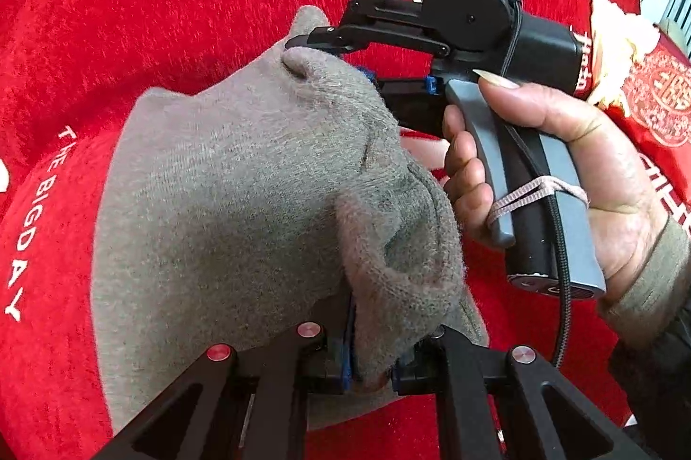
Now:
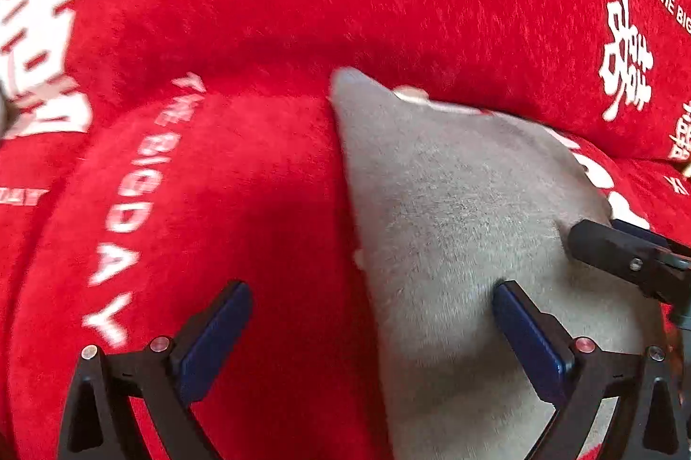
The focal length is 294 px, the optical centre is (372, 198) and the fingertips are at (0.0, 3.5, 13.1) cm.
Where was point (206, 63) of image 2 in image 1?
[69, 116]
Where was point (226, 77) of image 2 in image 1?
[88, 123]
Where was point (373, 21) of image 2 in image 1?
[159, 47]
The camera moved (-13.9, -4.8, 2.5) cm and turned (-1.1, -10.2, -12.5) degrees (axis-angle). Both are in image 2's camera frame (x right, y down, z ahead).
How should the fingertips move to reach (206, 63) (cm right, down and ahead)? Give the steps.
Same point in image 1: (69, 116)
Lens distortion: too large to triangulate
Depth ≈ 23.7 cm
Right of the camera ≈ -16.7 cm
Down from the camera ≈ -13.5 cm
Offset = (right, down, depth) - fingertips = (-16.7, -13.5, 23.7) - (0.0, 3.5, 13.1) = (-16.7, -17.0, 10.6) cm
If I closed now, would that point be between the fingertips? no
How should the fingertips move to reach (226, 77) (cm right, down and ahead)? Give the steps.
Same point in image 1: (88, 123)
Lens distortion: too large to triangulate
Depth ≈ 26.2 cm
Right of the camera ≈ -15.4 cm
Down from the camera ≈ -12.7 cm
Offset = (right, down, depth) - fingertips = (-15.4, -12.7, 26.2) - (0.0, 3.5, 13.1) = (-15.4, -16.2, 13.1) cm
If I closed now, would that point be between the fingertips? no
